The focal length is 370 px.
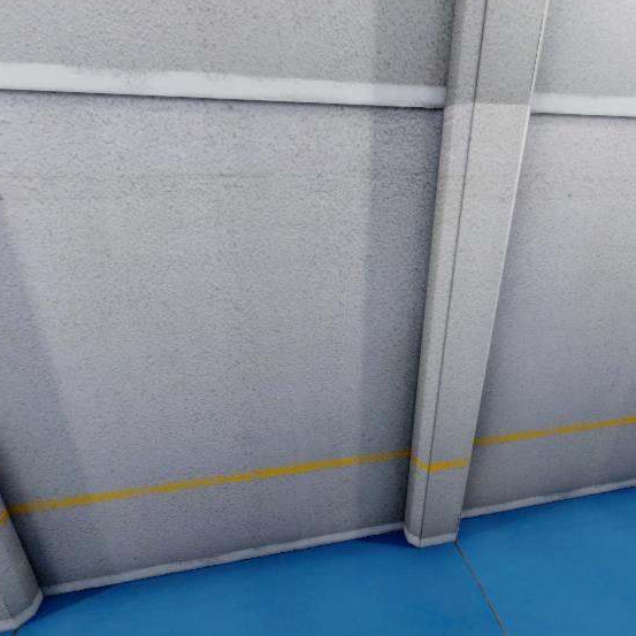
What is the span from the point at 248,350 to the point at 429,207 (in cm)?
177

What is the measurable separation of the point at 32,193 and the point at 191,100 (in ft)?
3.69

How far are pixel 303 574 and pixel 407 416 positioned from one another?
182 centimetres

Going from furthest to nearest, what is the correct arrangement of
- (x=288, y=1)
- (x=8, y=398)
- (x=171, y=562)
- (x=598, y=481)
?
(x=598, y=481), (x=171, y=562), (x=8, y=398), (x=288, y=1)

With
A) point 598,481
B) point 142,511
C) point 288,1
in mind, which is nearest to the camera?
point 288,1

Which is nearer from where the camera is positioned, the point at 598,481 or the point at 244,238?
the point at 244,238

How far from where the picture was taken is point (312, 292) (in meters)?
2.83

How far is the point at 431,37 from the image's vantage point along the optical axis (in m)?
2.36

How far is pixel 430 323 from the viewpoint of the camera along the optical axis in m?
2.95

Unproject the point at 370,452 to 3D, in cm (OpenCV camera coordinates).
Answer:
(51, 128, 349)

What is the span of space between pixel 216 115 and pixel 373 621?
4.10 metres

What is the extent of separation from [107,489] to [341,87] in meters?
3.57

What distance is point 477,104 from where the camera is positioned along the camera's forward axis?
2.32 m

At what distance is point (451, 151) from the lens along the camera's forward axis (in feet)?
8.13

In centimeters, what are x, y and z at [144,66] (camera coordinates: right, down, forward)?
(-100, -146, 219)

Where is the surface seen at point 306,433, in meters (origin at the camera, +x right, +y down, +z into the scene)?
(-0.09, 1.03, 3.28)

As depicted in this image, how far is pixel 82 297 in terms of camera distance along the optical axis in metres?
2.58

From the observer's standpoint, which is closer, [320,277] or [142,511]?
[320,277]

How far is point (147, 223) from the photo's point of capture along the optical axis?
2485mm

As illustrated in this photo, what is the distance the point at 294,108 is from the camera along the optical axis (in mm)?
2382

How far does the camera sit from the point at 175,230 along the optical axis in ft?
8.29

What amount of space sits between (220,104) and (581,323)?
3548 millimetres

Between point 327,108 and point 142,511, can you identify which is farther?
point 142,511
